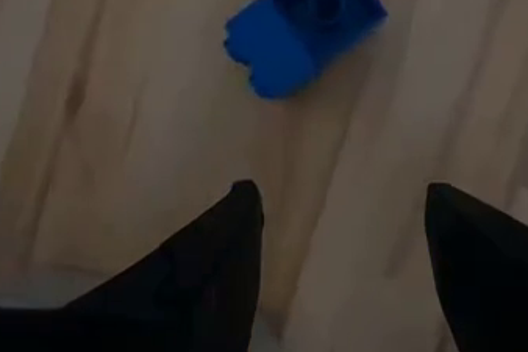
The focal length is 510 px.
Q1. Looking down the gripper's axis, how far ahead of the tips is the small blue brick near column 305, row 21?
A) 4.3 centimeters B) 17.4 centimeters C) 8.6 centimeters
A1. C

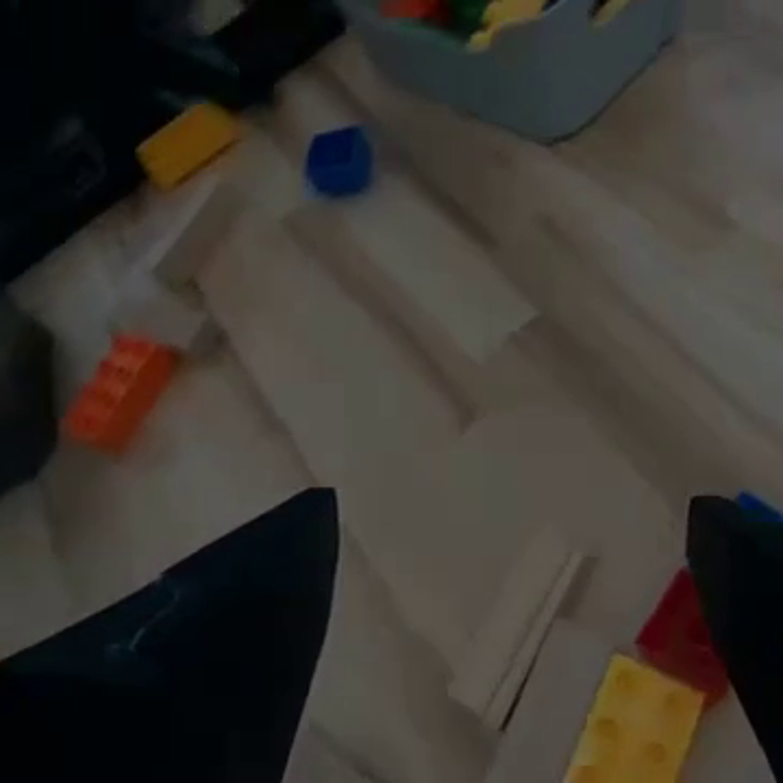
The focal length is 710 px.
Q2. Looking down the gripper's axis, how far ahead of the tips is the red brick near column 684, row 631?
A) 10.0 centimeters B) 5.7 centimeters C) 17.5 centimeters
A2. A

